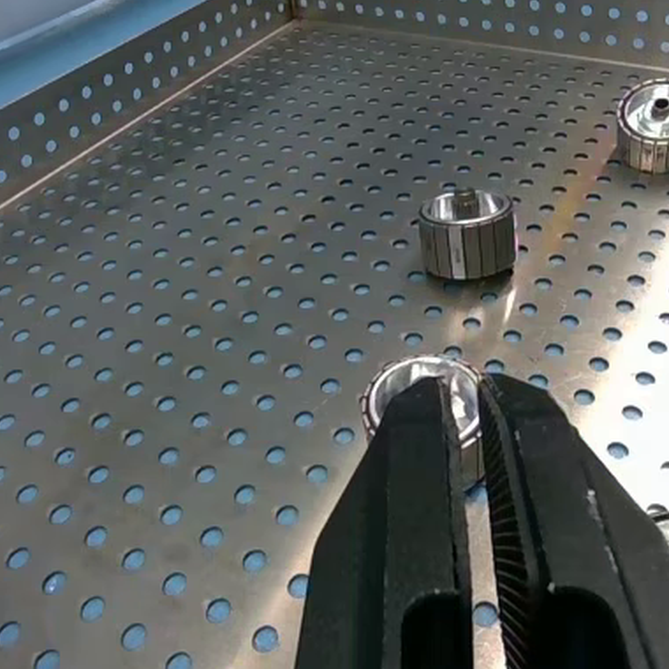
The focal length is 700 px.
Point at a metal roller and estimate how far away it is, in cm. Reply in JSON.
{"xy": [465, 227], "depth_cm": 23.8}
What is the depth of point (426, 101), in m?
0.355
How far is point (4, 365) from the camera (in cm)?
24.3
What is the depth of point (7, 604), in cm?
17.6
